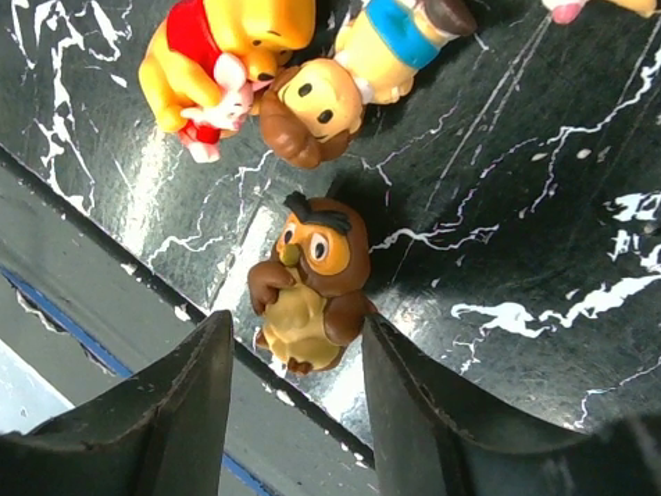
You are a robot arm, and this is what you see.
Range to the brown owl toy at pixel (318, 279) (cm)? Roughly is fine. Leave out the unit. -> 14
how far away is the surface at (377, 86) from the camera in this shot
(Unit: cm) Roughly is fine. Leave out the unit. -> 11
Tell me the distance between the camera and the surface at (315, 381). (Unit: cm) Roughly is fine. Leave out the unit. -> 19
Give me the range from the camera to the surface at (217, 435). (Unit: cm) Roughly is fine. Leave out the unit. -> 12
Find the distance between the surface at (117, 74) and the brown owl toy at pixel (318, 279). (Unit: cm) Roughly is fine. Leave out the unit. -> 9
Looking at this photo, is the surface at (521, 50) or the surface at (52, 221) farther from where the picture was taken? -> surface at (52, 221)
